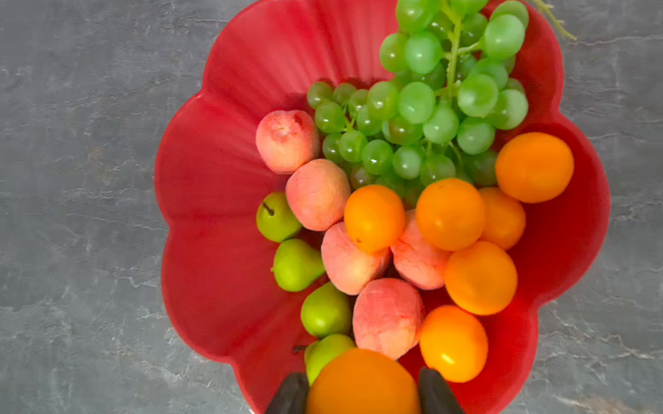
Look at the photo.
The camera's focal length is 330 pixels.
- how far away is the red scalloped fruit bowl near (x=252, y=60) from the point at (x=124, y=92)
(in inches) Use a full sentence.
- Between the point at (x=124, y=92) and the red scalloped fruit bowl near (x=252, y=60), the distance is 6.6 inches.
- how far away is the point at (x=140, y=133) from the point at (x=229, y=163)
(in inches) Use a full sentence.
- Between the point at (x=229, y=163) and the point at (x=140, y=133), the distance is 4.8 inches.
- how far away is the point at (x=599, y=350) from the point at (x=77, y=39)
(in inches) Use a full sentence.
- Between the point at (x=77, y=39) and the point at (x=599, y=350), the distance is 19.8 inches.
